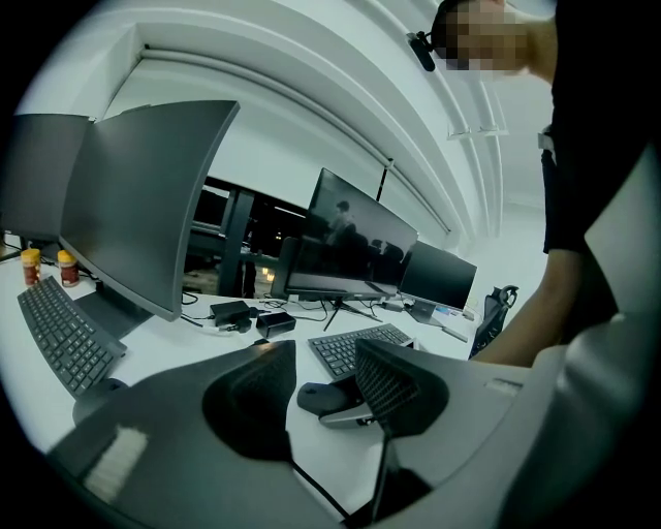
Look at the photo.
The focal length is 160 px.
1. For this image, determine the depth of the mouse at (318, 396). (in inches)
8.9 inches.
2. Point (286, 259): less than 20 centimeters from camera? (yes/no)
No.
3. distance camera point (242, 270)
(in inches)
31.6 inches.
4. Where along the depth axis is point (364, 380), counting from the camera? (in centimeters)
8.6 centimeters.
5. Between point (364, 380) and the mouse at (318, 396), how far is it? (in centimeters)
21.5 centimeters.
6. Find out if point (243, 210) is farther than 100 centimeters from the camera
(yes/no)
No.
